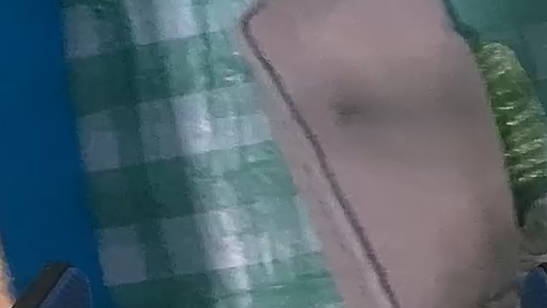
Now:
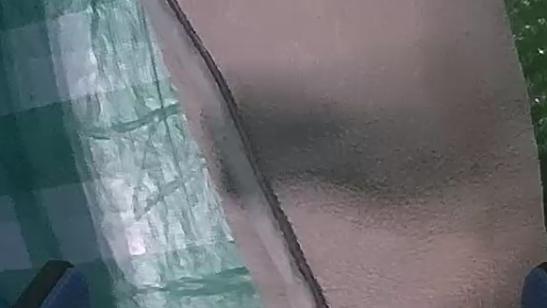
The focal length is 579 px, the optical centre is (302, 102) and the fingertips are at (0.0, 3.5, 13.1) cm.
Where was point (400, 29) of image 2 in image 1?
[427, 110]
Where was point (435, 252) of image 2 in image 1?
[453, 243]
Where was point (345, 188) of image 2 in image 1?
[398, 204]
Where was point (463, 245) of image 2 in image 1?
[473, 243]
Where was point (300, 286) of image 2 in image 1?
[368, 267]
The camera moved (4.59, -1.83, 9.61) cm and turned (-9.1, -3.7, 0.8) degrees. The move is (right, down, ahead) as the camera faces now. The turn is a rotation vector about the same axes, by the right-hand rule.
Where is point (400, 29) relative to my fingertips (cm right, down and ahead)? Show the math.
Match in image 1: (427, 110)
Lens distortion: small
Corrected for the turn = (427, 110) rotated by (9.1, 3.7, -0.8) degrees = (468, 15)
Disparity in x = 468 - 400 = 68 px
Pixels from centre = 468 - 302 = 166 px
Depth = (focal length * move right - pixels from centre * move ahead) / disparity = (579 * 4.59 - 166 * 9.61) / 68 = (2657.61 - 1595.26) / 68 = 1062.35 / 68 = 15.6 cm
Right of the camera = (x - centre x) * depth / focal length = (400 - 302) * 15.6 / 579 = 2.6 cm
Down from the camera = (y - centre y) * depth / focal length = (29 - 102) * 15.6 / 579 = -2.0 cm
Offset = (right, down, depth) - fingertips = (2.6, -2.0, 15.6) - (0.0, 3.5, 13.1) = (2.6, -5.5, 2.5) cm
If I closed now, would that point be between the fingertips? no
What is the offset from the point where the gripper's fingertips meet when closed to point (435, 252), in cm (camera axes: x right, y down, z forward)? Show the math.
Match in image 1: (453, 243)
Lens distortion: small
Corrected for the turn = (453, 243) rotated by (9.1, 3.7, -0.8) degrees = (491, 148)
Disparity in y = 148 - 252 = -104 px
Pixels from centre = 148 - 102 = 46 px
Depth = (focal length * move down - pixels from centre * move ahead) / disparity = (579 * (-1.83) - 46 * 9.61) / (-104) = (-1059.57 - 442.06) / (-104) = -1501.63 / (-104) = 14.4 cm
Right of the camera ~ 3.4 cm
Down from the camera ~ 3.9 cm
Offset = (right, down, depth) - fingertips = (3.4, 3.9, 14.4) - (0.0, 3.5, 13.1) = (3.4, 0.4, 1.3) cm
If I closed now, would that point be between the fingertips? maybe
